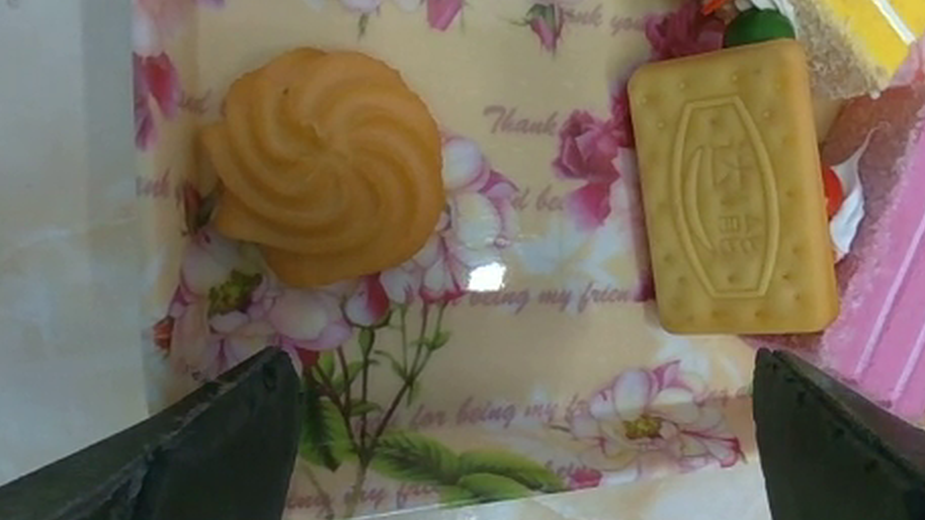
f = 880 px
Q1. To tow the swirl cookie over to the rectangular biscuit, which way should the robot drag it, left or right?
A1. right

Q2. If a flashlight at the swirl cookie were aimed straight at the rectangular biscuit, which way across the photo would its beam point, right or left?
A2. right

